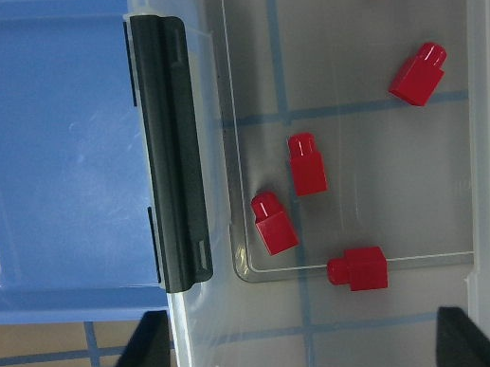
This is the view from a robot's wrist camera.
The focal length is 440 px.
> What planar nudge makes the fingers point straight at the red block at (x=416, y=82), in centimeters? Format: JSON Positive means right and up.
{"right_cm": 12.3, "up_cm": 10.1}
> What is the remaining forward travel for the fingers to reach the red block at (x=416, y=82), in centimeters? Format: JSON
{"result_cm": 25.7}
